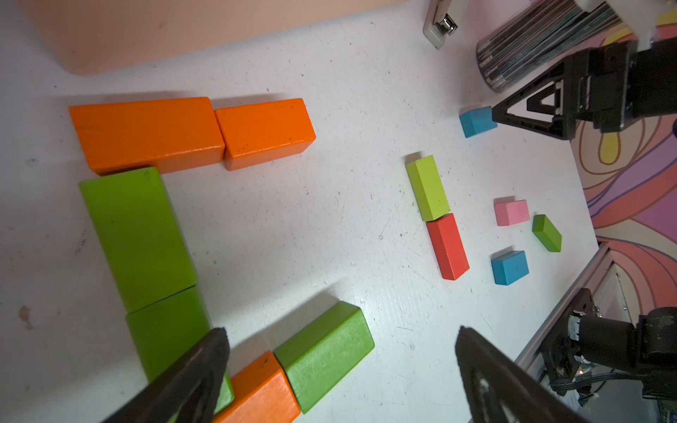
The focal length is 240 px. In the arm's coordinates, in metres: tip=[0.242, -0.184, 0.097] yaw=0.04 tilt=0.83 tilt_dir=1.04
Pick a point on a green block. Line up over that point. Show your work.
Green block: at (324, 351)
Where the gripper would land: (279, 307)
Offset right in the picture ≈ 0.021 m
Offset up in the picture ≈ -0.022 m
Picture right, in the arm's axes = (cos(yaw), sin(yaw)) = (cos(0.04), sin(0.04)) = (0.999, 0.040)
Picture up, in the arm's axes = (-sin(yaw), cos(yaw)) = (-0.040, 0.999)
Move = offset right × picture right + offset up × picture up = 0.021 × (0.999, 0.040) + (-0.022) × (-0.040, 0.999) = (0.022, -0.021) m
Goal = tip + move = (0.242, -0.184) + (0.022, -0.021) = (0.264, -0.205) m
Length of the move = √(0.022² + (-0.021)²) = 0.030 m
Already lined up (within 0.02 m)? 0.030 ≥ 0.02, so no
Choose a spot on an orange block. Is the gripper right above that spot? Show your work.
Orange block: at (260, 391)
Where the gripper would land: (279, 307)
Offset right in the picture ≈ -0.016 m
Offset up in the picture ≈ -0.034 m
Picture right, in the arm's axes = (cos(yaw), sin(yaw)) = (cos(0.04), sin(0.04)) = (0.999, 0.040)
Picture up, in the arm's axes = (-sin(yaw), cos(yaw)) = (-0.040, 0.999)
Move = offset right × picture right + offset up × picture up = -0.016 × (0.999, 0.040) + (-0.034) × (-0.040, 0.999) = (-0.015, -0.035) m
Goal = tip + move = (0.242, -0.184) + (-0.015, -0.035) = (0.227, -0.219) m
Length of the move = √((-0.015)² + (-0.035)²) = 0.038 m
Lined up (within 0.02 m)? 0.038 ≥ 0.02, so no
